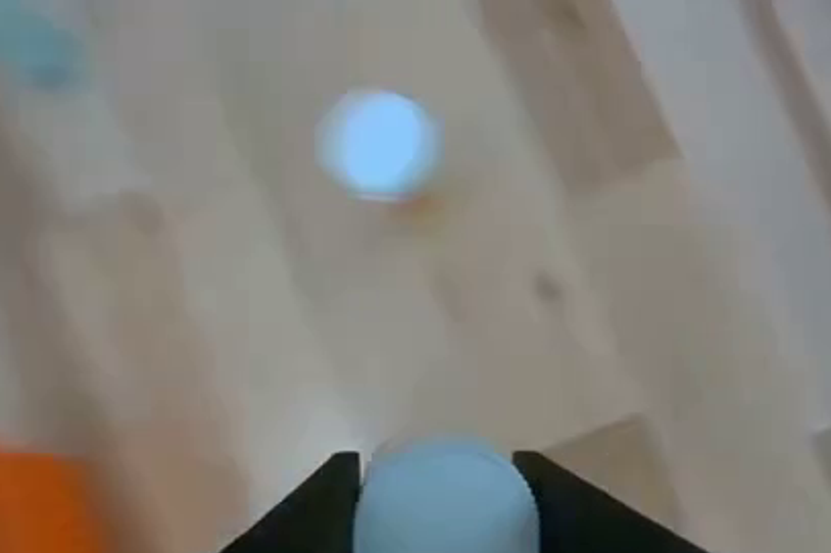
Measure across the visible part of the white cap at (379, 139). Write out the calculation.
Real size ≈ 2.8 cm
Edges: (379, 90), (379, 198)
Apparent size = 198 − 90 = 108 px
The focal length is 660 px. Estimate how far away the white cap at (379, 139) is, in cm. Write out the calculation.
Distance from the camera = focal length × real size ÷ apparent size = 660 × 2.8 ÷ 108 = 17.1 cm
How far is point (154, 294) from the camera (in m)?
0.248
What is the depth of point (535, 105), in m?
0.224
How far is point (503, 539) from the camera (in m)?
0.087
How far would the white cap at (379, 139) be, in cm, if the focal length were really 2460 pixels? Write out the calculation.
Distance from the camera = focal length × real size ÷ apparent size = 2460 × 2.8 ÷ 108 = 63.8 cm
